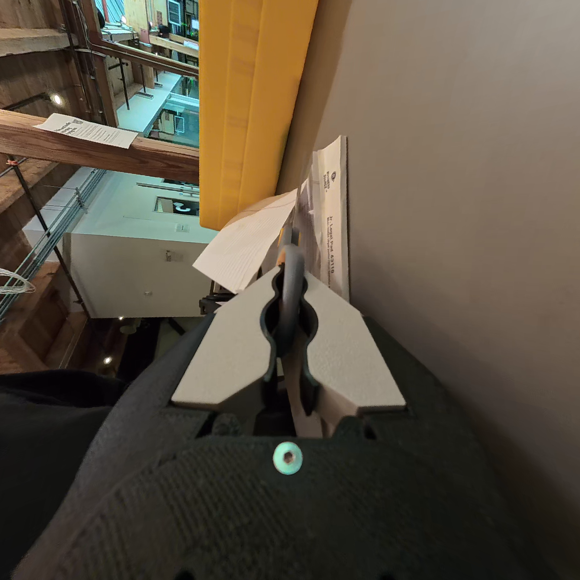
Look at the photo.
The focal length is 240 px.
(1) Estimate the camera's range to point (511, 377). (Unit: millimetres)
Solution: 76
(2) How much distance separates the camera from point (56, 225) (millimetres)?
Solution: 3357
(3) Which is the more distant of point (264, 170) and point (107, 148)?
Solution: point (107, 148)
